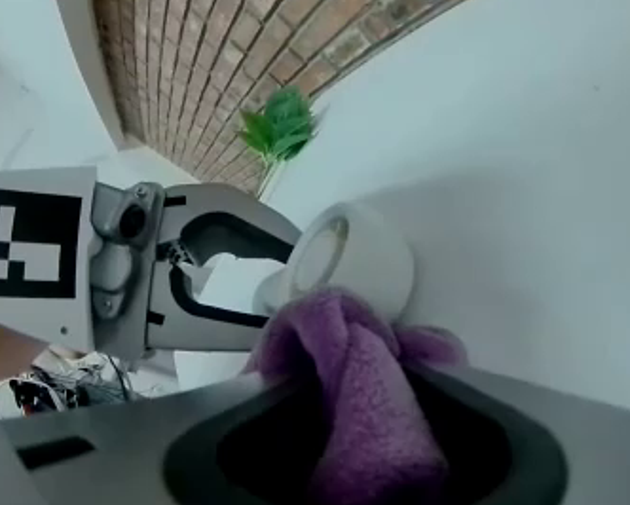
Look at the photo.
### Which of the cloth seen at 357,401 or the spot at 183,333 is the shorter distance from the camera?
cloth seen at 357,401

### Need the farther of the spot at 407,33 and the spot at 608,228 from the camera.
spot at 407,33

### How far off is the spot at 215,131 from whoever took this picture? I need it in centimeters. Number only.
108.6

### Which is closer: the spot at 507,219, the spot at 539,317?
spot at 539,317

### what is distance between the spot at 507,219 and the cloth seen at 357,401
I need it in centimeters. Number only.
10.1

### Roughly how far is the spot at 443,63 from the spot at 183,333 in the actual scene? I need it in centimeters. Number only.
31.5

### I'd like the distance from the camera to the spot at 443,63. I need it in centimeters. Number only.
22.8

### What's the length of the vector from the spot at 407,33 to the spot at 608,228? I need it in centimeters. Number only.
44.2

